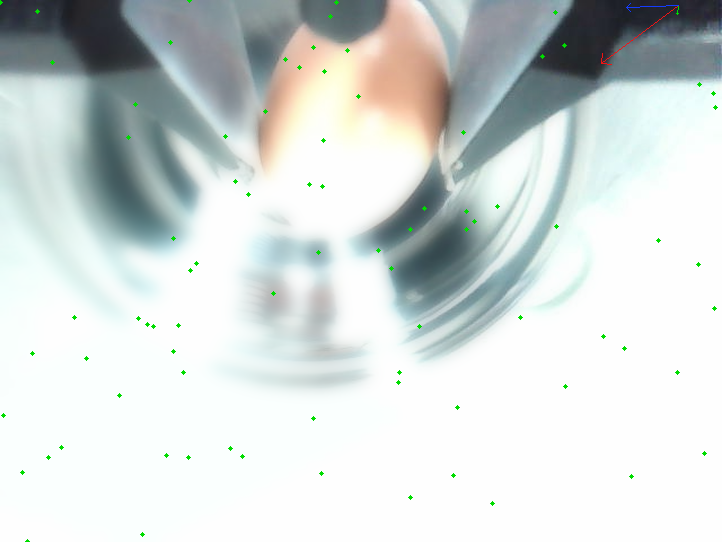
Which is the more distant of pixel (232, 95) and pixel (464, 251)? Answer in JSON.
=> {"estimate": "pixel (464, 251)"}
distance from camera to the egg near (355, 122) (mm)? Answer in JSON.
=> {"estimate_mm": 108}
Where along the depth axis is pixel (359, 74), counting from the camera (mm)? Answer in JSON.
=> {"estimate_mm": 104}
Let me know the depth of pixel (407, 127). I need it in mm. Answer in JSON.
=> {"estimate_mm": 113}
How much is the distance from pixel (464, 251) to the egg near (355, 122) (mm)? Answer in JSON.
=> {"estimate_mm": 146}
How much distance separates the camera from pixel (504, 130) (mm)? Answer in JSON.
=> {"estimate_mm": 98}
